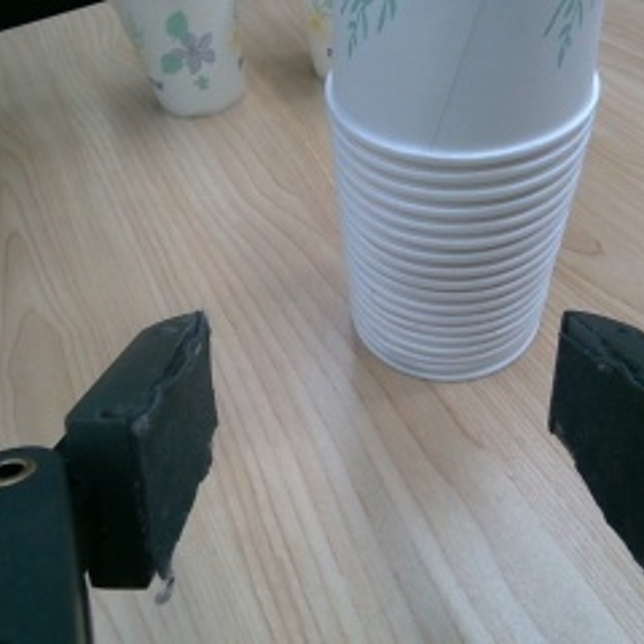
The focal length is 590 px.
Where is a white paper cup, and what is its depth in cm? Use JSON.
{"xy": [181, 30], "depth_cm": 29.7}
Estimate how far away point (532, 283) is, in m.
0.18
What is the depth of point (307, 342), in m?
0.22
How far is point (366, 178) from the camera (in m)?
0.15
